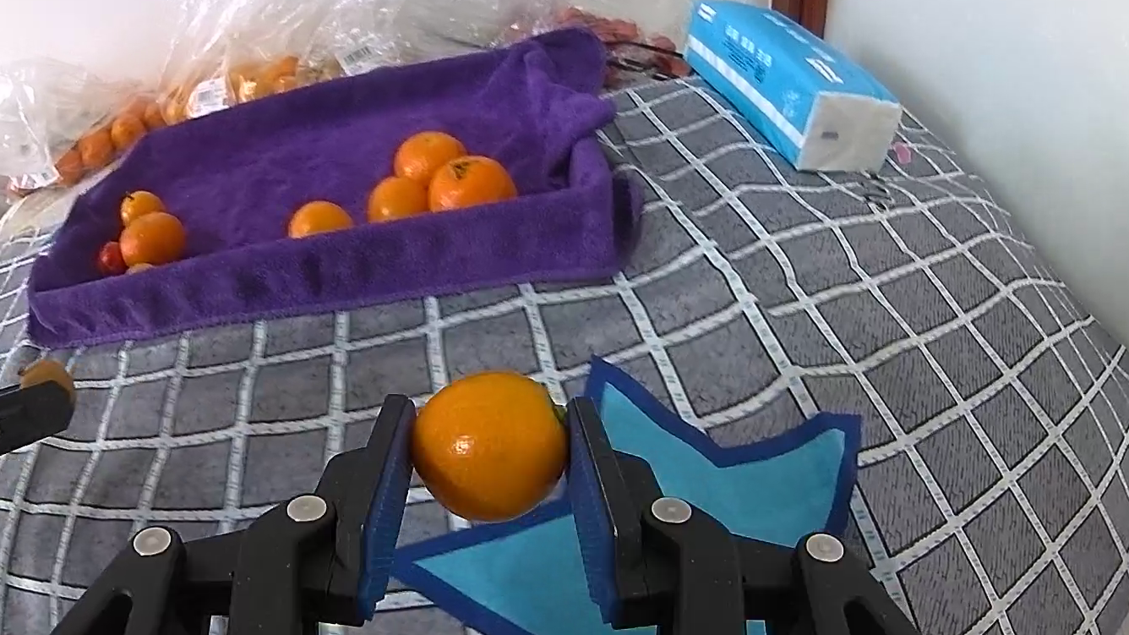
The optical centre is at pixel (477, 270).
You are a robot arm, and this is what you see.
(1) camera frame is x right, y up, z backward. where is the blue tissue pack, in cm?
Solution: (17.3, 10.7, -25.2)
